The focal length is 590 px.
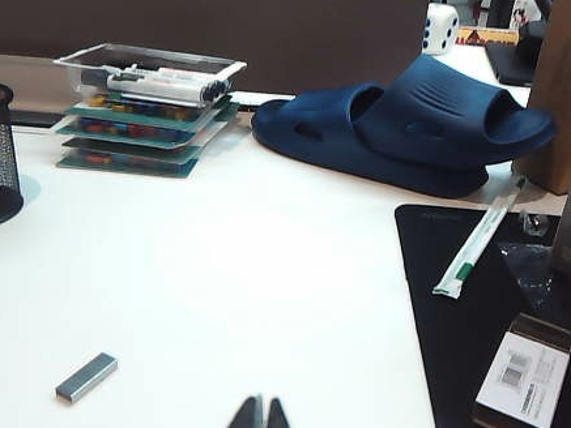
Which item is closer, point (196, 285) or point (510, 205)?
point (196, 285)

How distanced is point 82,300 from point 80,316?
1.6cm

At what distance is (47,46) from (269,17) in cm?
28.6

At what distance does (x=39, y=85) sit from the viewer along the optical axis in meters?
0.751

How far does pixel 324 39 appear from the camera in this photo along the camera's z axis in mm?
733

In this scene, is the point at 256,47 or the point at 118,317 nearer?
the point at 118,317

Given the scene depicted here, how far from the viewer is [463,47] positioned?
1.196 meters

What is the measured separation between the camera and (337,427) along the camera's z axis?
1.058 ft

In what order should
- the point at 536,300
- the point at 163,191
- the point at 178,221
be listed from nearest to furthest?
the point at 536,300
the point at 178,221
the point at 163,191

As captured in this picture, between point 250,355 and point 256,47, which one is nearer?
point 250,355

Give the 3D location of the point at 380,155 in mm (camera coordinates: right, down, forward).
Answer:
(95, -58, 585)

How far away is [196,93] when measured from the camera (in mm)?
603

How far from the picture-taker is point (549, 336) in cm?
36.6

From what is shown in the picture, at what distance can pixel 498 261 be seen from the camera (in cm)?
46.2

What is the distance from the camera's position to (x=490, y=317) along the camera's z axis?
402 mm

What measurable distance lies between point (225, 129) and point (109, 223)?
0.246m

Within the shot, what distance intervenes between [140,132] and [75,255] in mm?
179

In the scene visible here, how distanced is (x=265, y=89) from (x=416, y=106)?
27.0 cm

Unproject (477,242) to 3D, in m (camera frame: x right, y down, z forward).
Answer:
(0.157, 0.023, 0.479)

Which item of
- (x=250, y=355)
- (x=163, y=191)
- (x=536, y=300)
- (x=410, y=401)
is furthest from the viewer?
(x=163, y=191)

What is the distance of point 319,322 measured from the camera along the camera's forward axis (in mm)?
398

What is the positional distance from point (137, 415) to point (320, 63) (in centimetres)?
53.1

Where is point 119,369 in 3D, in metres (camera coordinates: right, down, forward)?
(-0.095, 0.090, 0.355)
